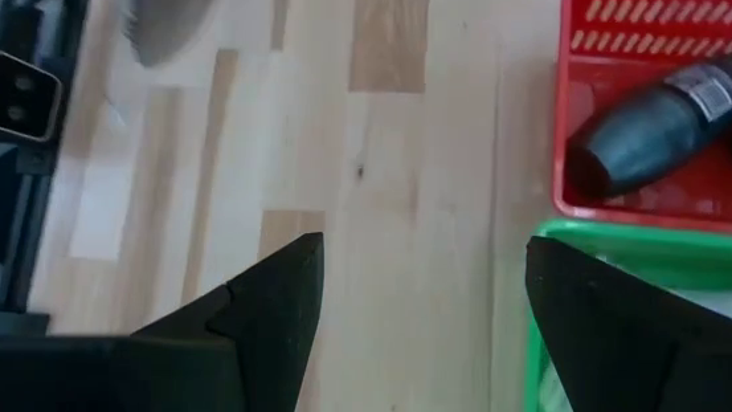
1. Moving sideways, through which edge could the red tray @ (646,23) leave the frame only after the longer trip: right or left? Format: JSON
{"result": "left"}
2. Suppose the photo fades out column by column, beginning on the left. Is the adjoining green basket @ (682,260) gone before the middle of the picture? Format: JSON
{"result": "no"}
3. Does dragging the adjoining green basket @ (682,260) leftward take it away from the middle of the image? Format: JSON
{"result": "no"}
